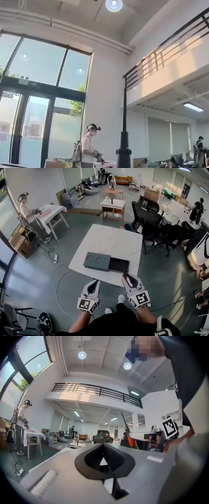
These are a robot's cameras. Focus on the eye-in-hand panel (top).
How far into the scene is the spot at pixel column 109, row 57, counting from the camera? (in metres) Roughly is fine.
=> 4.8 meters
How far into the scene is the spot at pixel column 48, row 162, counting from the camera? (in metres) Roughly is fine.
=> 2.4 meters
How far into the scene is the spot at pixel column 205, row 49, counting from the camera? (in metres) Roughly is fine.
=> 1.6 meters
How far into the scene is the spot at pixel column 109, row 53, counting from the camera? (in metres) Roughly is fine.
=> 4.9 meters
